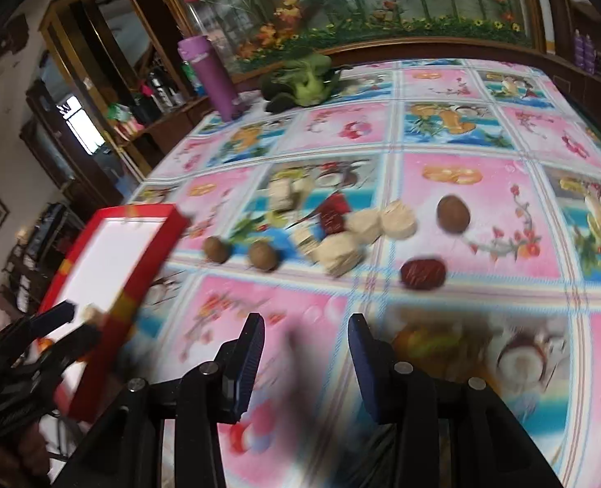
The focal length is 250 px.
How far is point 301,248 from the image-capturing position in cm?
15.8

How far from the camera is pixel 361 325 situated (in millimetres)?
103

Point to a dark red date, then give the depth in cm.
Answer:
[423, 273], 12.5 cm

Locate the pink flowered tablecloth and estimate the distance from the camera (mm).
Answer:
(267, 305), 162 mm

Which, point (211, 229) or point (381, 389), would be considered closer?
point (381, 389)

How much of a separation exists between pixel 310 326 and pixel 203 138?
47.3 cm

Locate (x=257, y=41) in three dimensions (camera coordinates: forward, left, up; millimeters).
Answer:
(995, 229, 1059)

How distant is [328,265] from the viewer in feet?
0.464

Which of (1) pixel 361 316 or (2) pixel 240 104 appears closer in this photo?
(1) pixel 361 316

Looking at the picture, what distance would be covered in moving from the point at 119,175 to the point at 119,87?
2.376 metres

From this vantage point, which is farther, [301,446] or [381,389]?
[301,446]

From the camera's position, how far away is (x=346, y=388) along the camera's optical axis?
0.112 metres

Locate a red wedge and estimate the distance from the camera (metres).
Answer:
(333,218), 0.175 metres

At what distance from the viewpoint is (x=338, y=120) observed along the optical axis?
303 millimetres

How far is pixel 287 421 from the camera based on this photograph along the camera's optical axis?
0.108 metres

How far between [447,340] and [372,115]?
0.278 metres

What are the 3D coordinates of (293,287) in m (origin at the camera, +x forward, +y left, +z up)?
(0.164, 0.004, -0.029)

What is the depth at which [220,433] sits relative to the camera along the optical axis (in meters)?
0.112

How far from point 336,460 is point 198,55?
601 millimetres

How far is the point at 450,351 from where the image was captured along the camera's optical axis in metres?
0.104
